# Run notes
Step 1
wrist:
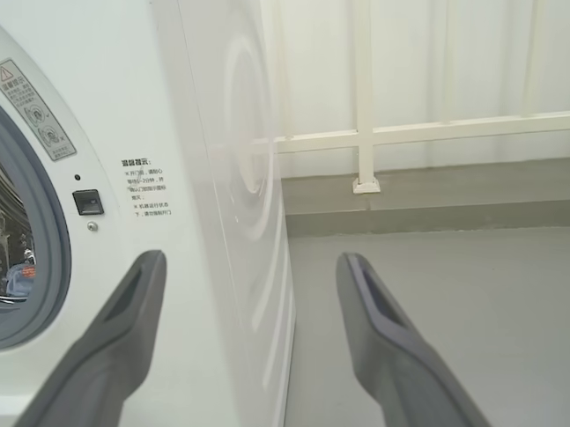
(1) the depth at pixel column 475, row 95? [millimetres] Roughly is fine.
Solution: 1075
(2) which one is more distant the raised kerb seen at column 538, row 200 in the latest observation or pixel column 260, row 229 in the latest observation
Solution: raised kerb seen at column 538, row 200 in the latest observation
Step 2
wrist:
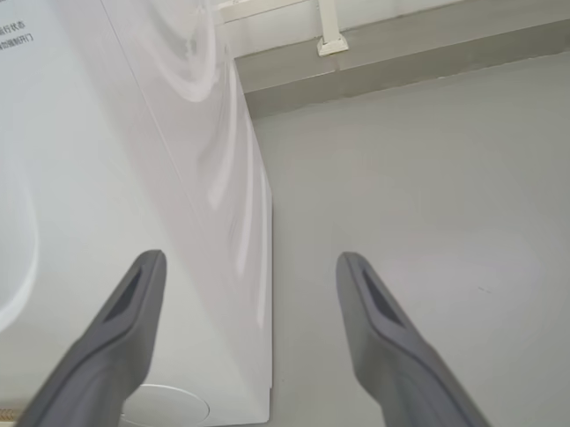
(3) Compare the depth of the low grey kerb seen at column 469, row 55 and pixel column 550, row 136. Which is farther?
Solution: low grey kerb seen at column 469, row 55
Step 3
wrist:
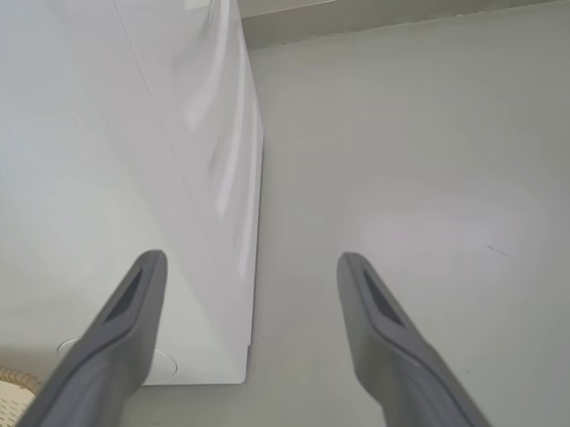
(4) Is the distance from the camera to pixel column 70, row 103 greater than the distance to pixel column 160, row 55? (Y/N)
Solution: N
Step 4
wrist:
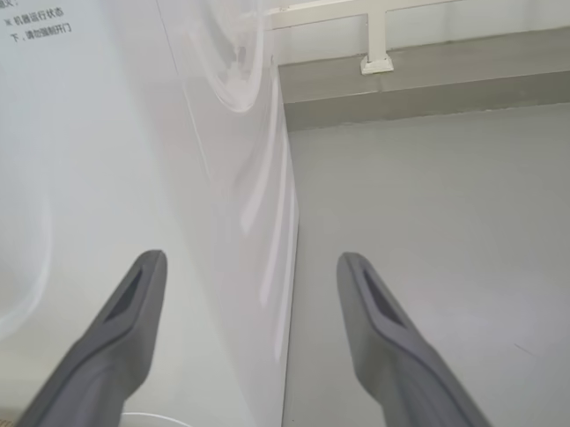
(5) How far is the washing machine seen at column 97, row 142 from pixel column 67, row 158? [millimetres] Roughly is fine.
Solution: 21
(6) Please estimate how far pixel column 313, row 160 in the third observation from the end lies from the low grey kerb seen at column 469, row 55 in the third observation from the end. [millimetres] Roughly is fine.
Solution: 405
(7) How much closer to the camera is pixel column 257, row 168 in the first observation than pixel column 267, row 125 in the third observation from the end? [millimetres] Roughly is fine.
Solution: 436
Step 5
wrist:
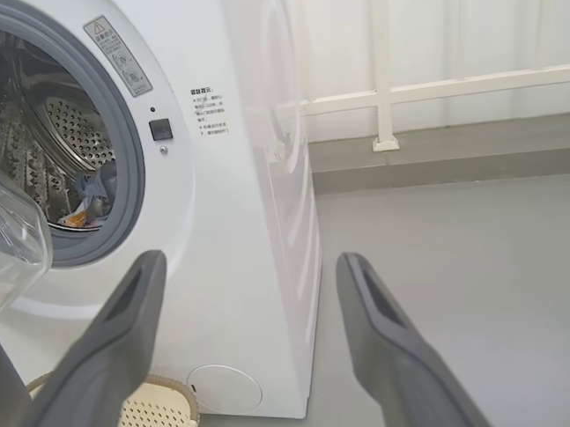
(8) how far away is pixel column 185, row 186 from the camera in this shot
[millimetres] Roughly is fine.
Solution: 454
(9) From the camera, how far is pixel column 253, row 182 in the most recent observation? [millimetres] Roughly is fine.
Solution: 424
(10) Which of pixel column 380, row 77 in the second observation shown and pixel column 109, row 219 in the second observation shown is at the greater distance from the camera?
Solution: pixel column 380, row 77 in the second observation shown
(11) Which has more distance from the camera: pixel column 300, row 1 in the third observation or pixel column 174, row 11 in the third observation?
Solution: pixel column 300, row 1 in the third observation
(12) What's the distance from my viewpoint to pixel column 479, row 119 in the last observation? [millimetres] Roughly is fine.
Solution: 1255
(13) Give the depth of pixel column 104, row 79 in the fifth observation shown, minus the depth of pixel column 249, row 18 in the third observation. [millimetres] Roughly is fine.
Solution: -414
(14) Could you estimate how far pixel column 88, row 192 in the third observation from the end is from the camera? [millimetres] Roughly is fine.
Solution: 210
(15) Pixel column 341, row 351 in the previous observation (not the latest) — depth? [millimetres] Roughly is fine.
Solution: 531
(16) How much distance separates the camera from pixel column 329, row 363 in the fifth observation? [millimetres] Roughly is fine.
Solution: 698
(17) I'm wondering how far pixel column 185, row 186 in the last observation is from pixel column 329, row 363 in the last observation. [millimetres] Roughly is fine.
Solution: 399
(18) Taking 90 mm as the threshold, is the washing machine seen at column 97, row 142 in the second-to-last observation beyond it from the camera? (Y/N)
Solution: Y
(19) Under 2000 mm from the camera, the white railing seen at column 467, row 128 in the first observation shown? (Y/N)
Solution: Y
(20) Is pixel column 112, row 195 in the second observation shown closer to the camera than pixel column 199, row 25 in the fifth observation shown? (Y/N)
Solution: Y
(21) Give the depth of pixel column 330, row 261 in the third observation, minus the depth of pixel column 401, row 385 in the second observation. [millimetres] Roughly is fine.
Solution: 427
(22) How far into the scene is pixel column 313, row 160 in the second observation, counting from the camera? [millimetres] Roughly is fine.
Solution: 825
